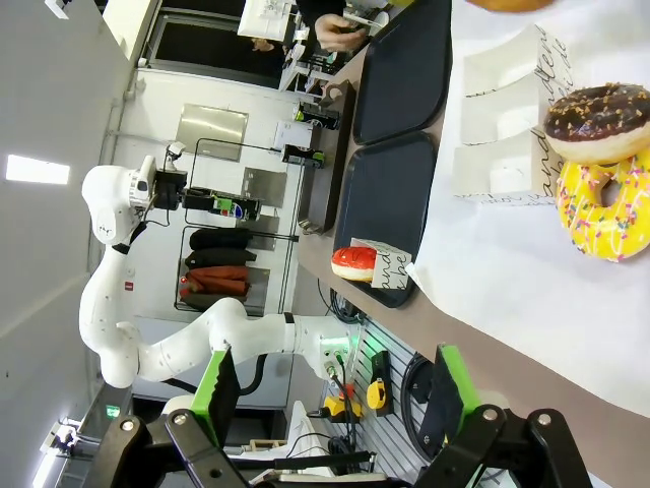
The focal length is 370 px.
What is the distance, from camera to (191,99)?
3.871 meters

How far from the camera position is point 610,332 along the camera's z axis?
21.1cm

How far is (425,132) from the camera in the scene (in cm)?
51.3

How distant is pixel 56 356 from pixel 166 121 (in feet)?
9.176

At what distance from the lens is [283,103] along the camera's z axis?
13.944ft

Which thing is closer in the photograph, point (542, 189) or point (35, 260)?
point (542, 189)

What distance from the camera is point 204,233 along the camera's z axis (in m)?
4.191

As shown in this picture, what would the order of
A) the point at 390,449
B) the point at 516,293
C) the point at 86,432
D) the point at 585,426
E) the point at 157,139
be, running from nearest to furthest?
1. the point at 585,426
2. the point at 516,293
3. the point at 390,449
4. the point at 86,432
5. the point at 157,139

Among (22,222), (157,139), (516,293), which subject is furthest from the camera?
(157,139)

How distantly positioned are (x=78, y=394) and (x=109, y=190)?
3.445 metres

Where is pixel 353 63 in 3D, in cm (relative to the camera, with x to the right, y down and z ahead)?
(7.4, -49.1, 87.6)

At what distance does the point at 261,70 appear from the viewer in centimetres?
416.7

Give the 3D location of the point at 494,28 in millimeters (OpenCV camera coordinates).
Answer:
(197, -260, 343)

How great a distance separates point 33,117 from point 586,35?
272.7cm

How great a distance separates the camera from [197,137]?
3.989 m

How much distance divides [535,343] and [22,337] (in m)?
2.944

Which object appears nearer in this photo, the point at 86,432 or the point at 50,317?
the point at 50,317

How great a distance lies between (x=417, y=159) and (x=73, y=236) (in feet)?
10.805

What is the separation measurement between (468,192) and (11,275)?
8.781ft

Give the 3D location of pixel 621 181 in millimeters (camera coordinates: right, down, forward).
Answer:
(196, -46, 184)

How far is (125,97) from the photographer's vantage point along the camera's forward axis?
3.431 metres

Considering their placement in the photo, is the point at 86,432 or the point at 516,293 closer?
the point at 516,293

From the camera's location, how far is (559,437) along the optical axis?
0.077 m
